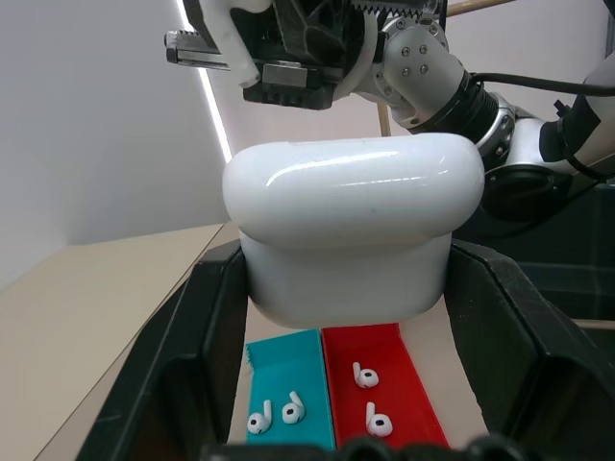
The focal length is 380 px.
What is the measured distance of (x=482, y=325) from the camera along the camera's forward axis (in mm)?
74

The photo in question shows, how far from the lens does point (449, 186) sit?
7.2cm

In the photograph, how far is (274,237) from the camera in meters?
0.08

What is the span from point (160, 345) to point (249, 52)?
0.12 meters

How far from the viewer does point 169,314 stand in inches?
2.62

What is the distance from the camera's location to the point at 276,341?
0.33 meters

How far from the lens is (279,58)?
0.15 metres

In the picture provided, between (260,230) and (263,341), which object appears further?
(263,341)

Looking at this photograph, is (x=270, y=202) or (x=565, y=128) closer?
(x=270, y=202)

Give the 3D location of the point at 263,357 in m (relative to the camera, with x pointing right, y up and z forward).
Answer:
(-0.039, -0.110, 0.334)

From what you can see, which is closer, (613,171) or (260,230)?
(260,230)

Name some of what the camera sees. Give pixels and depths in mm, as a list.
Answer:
- tray [332, 384]: 275 mm
- case [350, 225]: 74 mm

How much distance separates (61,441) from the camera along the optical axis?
0.32 metres

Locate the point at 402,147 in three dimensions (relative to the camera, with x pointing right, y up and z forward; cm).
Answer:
(1.9, 1.7, 7.6)

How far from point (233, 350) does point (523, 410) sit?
55mm

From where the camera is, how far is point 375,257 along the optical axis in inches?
3.43

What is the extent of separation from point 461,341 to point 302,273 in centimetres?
3.9
